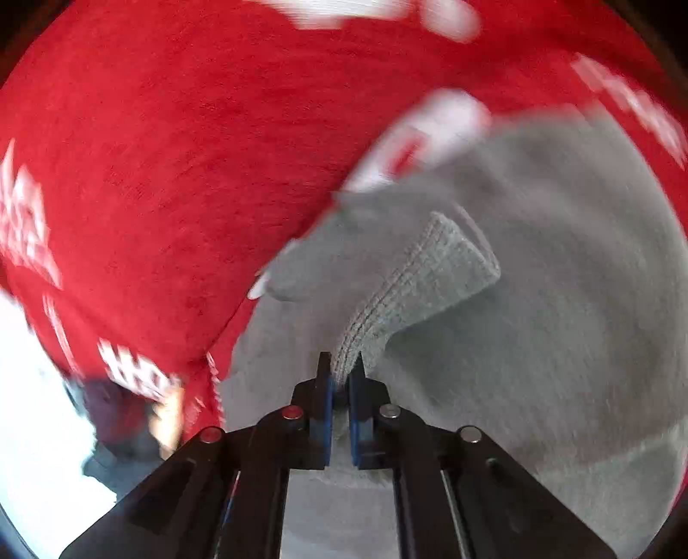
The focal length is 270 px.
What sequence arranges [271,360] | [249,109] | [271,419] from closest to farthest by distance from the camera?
[271,419] → [249,109] → [271,360]

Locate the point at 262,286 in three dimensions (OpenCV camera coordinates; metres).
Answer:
(-0.090, -0.006, 0.304)

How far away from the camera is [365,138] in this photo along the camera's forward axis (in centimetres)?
16.8

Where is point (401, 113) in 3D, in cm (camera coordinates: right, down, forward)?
(4.5, -12.8, 15.5)

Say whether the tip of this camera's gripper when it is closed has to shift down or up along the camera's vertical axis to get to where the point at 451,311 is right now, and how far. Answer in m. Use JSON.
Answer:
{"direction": "up", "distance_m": 0.026}

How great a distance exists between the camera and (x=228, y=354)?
0.39 meters

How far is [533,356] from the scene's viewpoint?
0.335 ft

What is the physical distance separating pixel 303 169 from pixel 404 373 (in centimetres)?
15.3

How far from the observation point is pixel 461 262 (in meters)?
0.11

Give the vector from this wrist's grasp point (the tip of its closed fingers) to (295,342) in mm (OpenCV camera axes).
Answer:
(-43, 13, 120)

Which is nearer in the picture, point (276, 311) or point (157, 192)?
point (157, 192)

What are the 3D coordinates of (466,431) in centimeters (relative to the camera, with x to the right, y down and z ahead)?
(3.8, 4.2, 6.4)

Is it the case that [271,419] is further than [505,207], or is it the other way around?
[505,207]

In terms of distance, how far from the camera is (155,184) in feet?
0.49

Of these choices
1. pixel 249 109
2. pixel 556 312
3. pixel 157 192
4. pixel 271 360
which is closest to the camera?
pixel 556 312

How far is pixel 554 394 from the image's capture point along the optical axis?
8.9cm

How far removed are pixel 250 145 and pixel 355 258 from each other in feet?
0.38

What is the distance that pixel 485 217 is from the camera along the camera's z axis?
13.2 cm

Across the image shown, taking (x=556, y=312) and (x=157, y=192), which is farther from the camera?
(x=157, y=192)

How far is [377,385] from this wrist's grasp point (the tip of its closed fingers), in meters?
0.04

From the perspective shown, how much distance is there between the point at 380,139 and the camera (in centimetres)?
17.4

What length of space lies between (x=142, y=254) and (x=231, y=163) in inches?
5.44

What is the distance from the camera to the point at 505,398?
10.7cm

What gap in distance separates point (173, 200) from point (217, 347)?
12.83 inches

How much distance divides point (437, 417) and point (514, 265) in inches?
3.65

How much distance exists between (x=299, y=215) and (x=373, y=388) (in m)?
0.17

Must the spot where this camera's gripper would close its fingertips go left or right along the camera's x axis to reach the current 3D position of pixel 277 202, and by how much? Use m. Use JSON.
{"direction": "left", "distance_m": 0.050}
